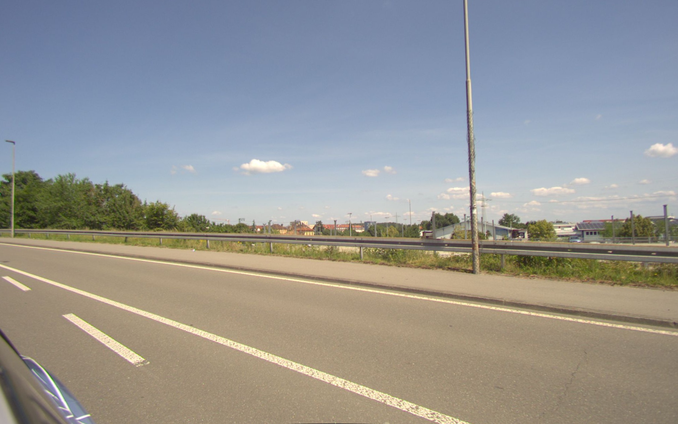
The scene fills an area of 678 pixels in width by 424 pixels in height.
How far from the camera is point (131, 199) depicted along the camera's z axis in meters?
27.8

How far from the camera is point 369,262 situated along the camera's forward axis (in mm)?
10579

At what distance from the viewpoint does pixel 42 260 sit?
566 inches

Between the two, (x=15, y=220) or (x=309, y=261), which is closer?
(x=309, y=261)

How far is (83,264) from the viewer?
1254cm

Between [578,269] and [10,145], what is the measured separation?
134 feet

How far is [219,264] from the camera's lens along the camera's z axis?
10966 millimetres

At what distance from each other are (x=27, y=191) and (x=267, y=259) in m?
39.9

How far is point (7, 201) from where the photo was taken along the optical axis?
124ft

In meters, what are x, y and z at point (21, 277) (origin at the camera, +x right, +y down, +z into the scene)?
(-8.48, 1.75, 9.57)

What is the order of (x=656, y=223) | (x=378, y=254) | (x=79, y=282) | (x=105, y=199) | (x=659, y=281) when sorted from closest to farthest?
(x=659, y=281) < (x=79, y=282) < (x=378, y=254) < (x=105, y=199) < (x=656, y=223)

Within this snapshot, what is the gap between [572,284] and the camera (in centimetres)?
686

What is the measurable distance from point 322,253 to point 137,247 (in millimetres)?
11562

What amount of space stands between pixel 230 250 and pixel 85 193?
2330 centimetres

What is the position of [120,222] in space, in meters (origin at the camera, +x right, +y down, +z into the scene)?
(-16.13, 0.86, 26.61)

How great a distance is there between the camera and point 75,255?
16.2 meters

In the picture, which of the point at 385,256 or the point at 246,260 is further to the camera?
the point at 246,260

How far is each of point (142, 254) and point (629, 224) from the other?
9216 cm

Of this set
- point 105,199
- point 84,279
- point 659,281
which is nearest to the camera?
point 659,281

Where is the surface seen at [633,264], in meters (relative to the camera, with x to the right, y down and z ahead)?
(6.28, 1.09, 7.38)

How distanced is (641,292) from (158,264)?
12925 millimetres

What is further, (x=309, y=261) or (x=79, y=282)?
(x=309, y=261)

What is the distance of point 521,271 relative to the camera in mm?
8233
